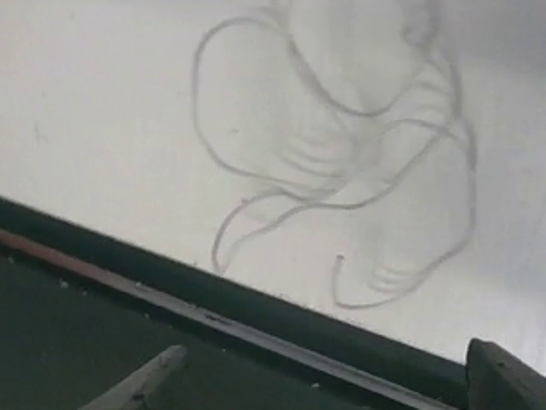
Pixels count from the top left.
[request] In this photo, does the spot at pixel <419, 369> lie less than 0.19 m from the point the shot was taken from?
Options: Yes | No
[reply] No
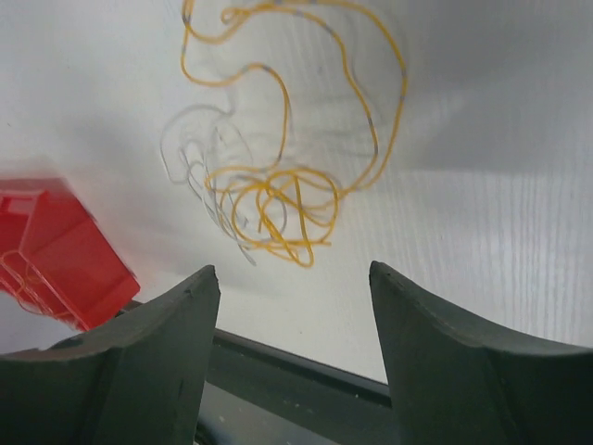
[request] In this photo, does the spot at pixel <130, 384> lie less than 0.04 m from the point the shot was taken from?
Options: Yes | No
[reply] No
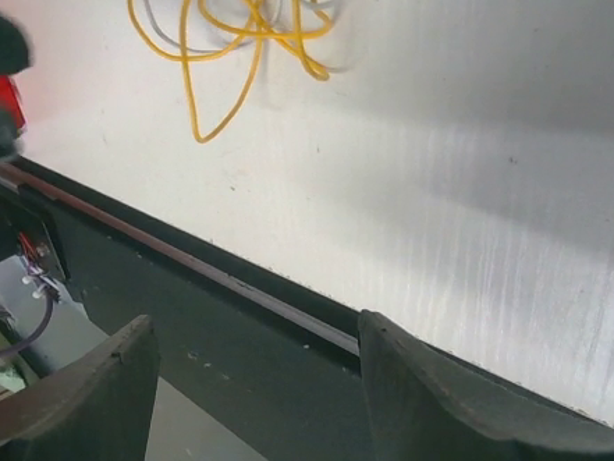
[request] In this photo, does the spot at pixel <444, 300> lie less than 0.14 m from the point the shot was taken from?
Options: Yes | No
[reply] No
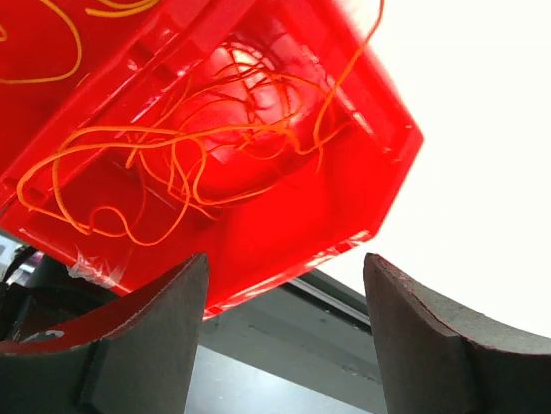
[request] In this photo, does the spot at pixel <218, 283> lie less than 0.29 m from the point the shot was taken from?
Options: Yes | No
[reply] Yes
